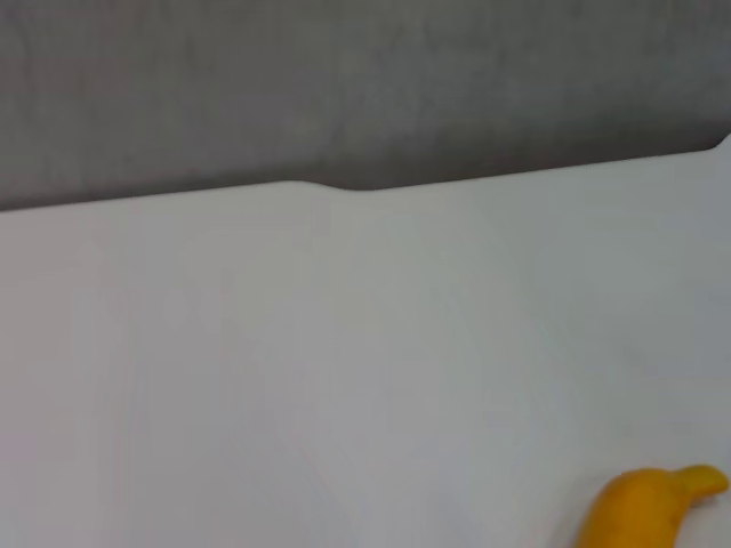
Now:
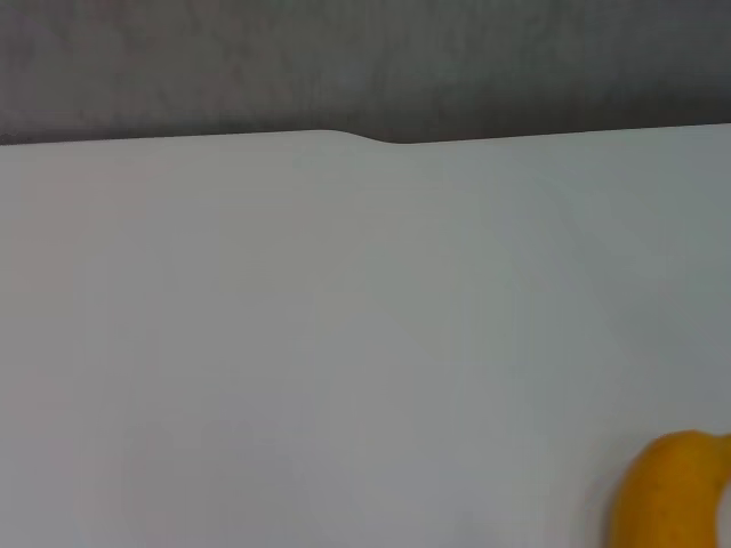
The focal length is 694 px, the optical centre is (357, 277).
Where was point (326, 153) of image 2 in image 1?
[291, 205]
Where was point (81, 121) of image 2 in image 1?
[50, 187]
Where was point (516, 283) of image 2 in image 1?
[478, 327]
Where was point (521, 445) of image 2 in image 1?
[486, 490]
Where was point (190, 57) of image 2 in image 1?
[154, 122]
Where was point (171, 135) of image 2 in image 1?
[140, 195]
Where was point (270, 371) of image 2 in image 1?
[241, 430]
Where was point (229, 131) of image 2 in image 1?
[196, 188]
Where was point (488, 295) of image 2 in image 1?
[451, 340]
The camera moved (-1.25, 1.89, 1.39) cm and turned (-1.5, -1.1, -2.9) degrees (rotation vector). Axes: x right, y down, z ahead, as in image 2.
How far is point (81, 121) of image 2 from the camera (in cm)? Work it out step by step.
Match in image 1: (50, 187)
Lens distortion: small
Without the rotation = (50, 187) rotated by (1.5, 1.1, 2.9) degrees = (70, 154)
Shift in y = 154 − 121 = 33 px
Pixels from centre = 154 − 277 = -123 px
Depth = (focal length × move down − pixels from centre × move ahead) / shift = (694 × 1.89 − (-123) × 1.39) / 33 = (1311.66 − (-170.97)) / 33 = 1482.63 / 33 = 44.9 cm
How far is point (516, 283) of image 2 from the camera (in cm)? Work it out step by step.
Match in image 1: (478, 327)
Lens distortion: small
Without the rotation = (478, 327) rotated by (1.5, 1.1, 2.9) degrees = (489, 315)
Shift in y = 315 − 283 = 32 px
Pixels from centre = 315 − 277 = 38 px
Depth = (focal length × move down − pixels from centre × move ahead) / shift = (694 × 1.89 − 38 × 1.39) / 32 = (1311.66 − 52.82) / 32 = 1258.84 / 32 = 39.3 cm
